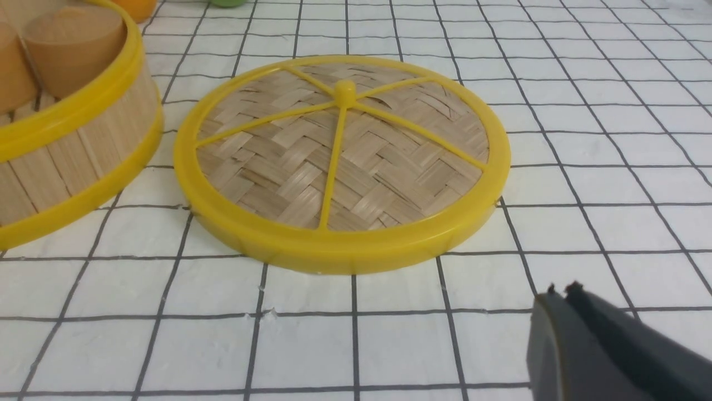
Q1. Which is farther out, the spot at (415,310) or the spot at (484,220)?
A1. the spot at (484,220)

Q2. Point to the lid.
A2. (289,177)

